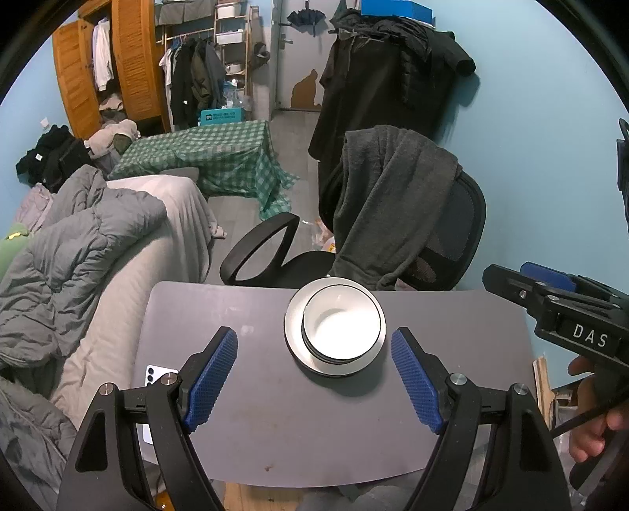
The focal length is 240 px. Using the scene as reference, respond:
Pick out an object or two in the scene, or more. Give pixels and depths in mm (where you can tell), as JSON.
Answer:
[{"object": "white plate", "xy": [293, 334], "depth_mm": 373}, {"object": "white phone", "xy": [155, 375]}, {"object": "black office chair", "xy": [460, 232], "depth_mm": 502}, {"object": "grey table", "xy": [315, 440], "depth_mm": 323}]

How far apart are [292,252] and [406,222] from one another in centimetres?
82.1

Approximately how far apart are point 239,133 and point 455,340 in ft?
5.153

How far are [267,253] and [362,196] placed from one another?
793mm

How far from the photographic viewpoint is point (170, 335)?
1.258ft

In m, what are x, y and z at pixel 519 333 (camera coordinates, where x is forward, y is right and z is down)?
(0.461, 0.546, 0.179)

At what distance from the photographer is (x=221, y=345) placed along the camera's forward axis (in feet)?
0.339

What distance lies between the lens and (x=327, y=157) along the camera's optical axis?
1160 millimetres

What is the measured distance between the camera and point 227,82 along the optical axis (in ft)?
4.418

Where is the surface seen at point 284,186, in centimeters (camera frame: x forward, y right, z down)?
(160.4, -20.9, -54.8)

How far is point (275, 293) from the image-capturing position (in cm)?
46.0

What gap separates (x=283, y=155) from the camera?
6.043 ft

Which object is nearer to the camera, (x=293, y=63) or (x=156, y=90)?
(x=156, y=90)

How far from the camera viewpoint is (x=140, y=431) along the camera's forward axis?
0.270 meters

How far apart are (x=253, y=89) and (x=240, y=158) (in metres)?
1.053

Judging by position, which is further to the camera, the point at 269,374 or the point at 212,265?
the point at 212,265

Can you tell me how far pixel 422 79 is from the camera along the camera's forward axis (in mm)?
625
